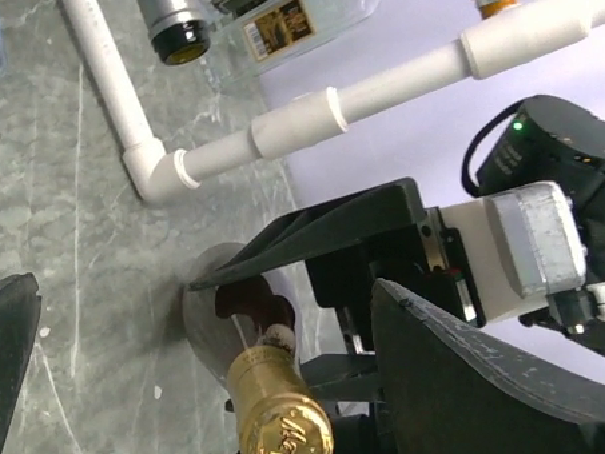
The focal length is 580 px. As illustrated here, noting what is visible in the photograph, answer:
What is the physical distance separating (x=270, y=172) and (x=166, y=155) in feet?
1.020

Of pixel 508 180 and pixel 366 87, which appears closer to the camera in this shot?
pixel 508 180

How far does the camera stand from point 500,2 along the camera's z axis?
44.2 cm

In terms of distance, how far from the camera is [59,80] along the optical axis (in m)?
0.411

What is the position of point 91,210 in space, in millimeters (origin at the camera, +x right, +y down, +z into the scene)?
(-152, -12, 397)

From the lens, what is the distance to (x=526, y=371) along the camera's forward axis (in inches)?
3.68

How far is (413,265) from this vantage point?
0.973ft

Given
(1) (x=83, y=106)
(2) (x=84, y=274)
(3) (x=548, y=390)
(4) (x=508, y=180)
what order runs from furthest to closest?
1. (1) (x=83, y=106)
2. (2) (x=84, y=274)
3. (4) (x=508, y=180)
4. (3) (x=548, y=390)

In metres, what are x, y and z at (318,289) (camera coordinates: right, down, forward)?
(0.008, 0.036, 0.344)

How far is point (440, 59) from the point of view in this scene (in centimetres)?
37.0

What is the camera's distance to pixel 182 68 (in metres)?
0.611

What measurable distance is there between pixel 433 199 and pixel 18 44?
0.583m

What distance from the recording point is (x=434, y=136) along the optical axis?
32.02 inches

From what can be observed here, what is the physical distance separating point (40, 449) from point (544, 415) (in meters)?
0.297

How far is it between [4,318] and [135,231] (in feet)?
1.069

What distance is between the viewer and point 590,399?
3.19 inches

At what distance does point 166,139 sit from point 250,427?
395mm

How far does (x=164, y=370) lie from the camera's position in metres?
0.416

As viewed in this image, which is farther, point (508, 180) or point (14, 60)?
point (14, 60)

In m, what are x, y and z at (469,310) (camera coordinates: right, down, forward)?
(0.076, 0.039, 0.281)

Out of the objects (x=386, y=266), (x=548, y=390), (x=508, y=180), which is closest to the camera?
(x=548, y=390)

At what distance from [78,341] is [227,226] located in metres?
0.256

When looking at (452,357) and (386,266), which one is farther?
(386,266)
